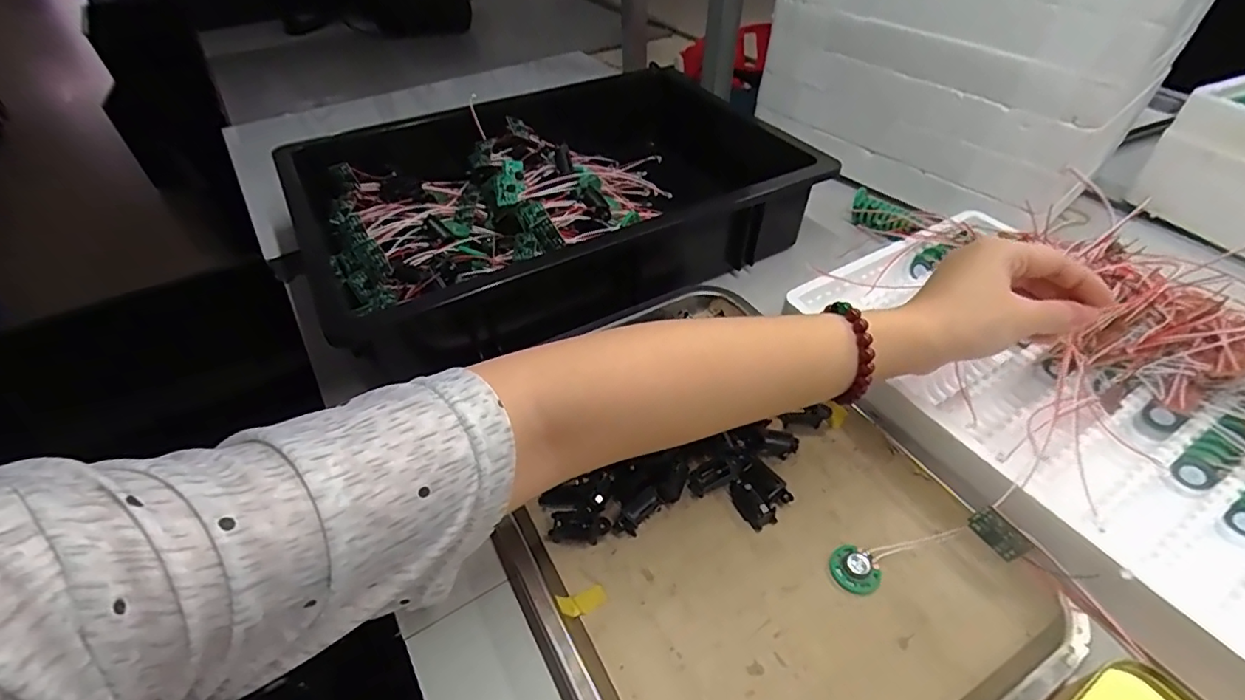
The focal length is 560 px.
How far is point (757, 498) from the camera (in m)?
0.355
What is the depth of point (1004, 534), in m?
0.297
